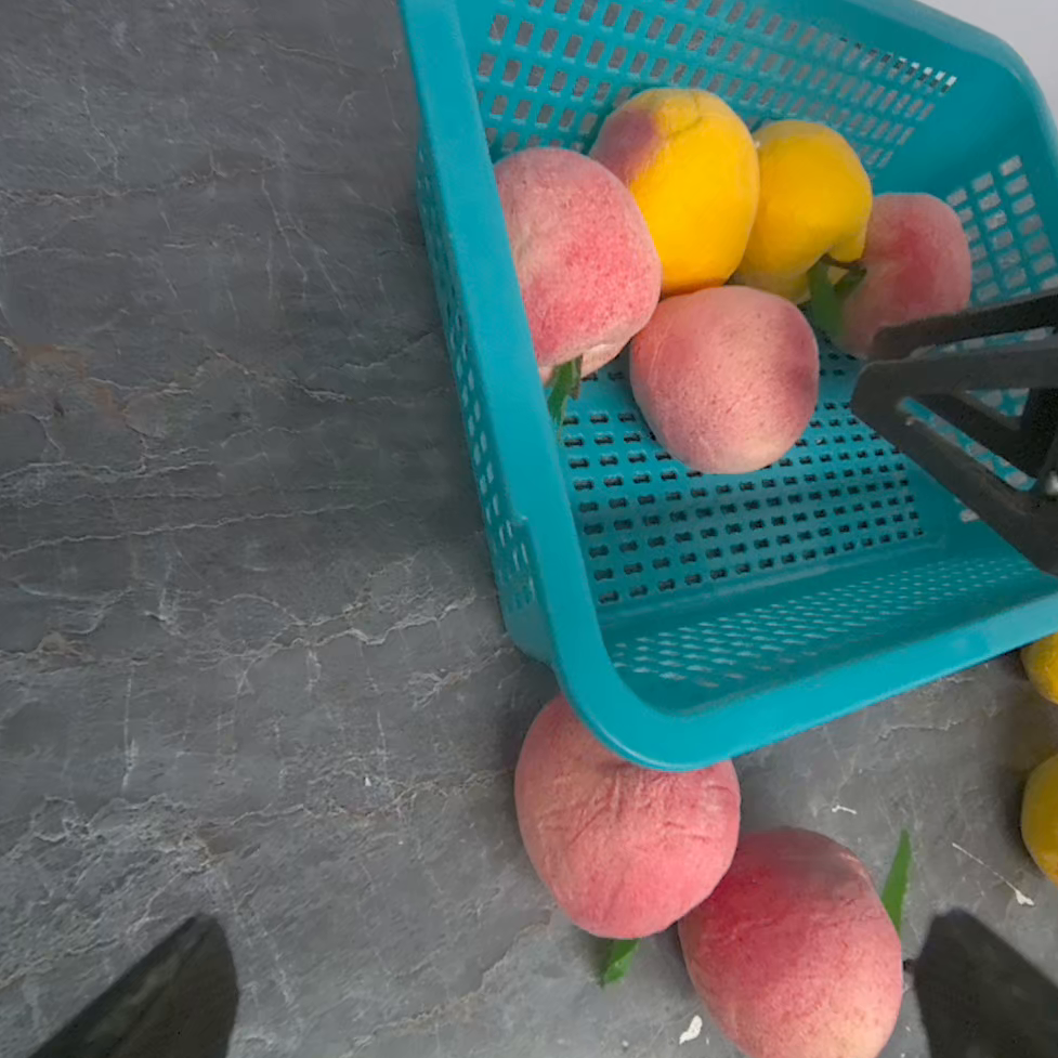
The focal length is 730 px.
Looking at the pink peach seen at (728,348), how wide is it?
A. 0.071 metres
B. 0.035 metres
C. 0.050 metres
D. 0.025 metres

A

